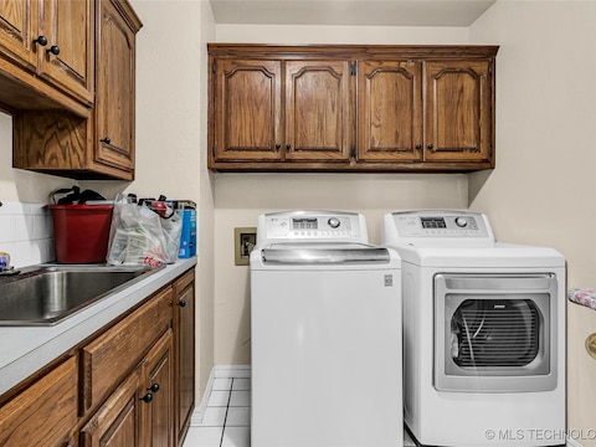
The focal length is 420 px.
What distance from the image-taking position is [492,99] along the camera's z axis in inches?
99.6

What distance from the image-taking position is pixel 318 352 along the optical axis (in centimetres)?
181

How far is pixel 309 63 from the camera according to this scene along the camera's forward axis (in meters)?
2.44

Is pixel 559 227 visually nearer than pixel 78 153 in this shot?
No

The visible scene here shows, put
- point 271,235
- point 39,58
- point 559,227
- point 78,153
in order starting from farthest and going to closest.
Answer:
1. point 271,235
2. point 559,227
3. point 78,153
4. point 39,58

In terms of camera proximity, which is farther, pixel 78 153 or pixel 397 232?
pixel 397 232

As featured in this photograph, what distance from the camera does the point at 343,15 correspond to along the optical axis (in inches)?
103

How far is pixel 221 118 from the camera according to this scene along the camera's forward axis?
7.84 feet

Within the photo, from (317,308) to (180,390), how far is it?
2.20ft

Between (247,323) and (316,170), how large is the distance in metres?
1.08

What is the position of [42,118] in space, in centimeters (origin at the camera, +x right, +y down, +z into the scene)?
(-103, -42, 163)

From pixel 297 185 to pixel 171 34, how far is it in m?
1.15

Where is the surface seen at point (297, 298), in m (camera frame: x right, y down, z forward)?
(0.00, 0.33, 1.81)

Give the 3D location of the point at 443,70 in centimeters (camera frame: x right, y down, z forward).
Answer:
(86, -91, 251)

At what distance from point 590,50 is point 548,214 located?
734 mm

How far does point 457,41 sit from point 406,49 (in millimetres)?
584

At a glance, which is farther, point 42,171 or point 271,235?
point 271,235

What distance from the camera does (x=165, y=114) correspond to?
6.97 ft

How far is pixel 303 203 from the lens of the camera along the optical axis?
2.74m

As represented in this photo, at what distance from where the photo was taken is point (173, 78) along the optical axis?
212cm

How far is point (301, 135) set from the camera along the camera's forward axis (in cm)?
245

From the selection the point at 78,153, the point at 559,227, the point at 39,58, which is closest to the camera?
the point at 39,58

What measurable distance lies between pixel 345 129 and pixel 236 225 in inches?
35.9
